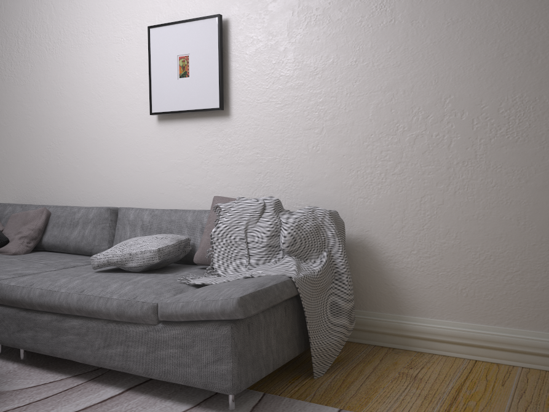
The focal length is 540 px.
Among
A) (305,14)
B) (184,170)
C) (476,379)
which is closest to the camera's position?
(476,379)

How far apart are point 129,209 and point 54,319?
104 cm

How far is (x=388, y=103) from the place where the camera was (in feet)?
9.46

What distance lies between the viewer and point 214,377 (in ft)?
6.95

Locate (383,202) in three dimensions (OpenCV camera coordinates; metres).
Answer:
(0.59, -0.02, 2.93)

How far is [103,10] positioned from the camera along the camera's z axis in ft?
12.7

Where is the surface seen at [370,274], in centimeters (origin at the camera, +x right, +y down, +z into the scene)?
(53, 38, 299)

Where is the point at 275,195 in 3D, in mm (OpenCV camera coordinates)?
(8, -61, 3267)

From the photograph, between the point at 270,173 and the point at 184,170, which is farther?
the point at 184,170

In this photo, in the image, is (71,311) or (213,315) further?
(71,311)

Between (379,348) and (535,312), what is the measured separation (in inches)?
32.3

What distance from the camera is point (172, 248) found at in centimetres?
286

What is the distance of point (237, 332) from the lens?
6.86 ft

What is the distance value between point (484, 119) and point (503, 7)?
1.76 ft

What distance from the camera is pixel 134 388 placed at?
2.44 meters

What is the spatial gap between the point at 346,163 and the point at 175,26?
1445mm

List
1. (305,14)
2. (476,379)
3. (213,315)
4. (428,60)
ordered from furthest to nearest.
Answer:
(305,14) > (428,60) > (476,379) > (213,315)

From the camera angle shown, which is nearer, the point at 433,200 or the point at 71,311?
the point at 71,311

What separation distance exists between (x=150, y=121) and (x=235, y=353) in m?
2.11

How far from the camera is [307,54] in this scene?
10.2 feet

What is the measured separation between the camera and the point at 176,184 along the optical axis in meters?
3.64

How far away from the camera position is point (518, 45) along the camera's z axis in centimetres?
255

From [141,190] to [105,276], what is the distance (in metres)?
1.19
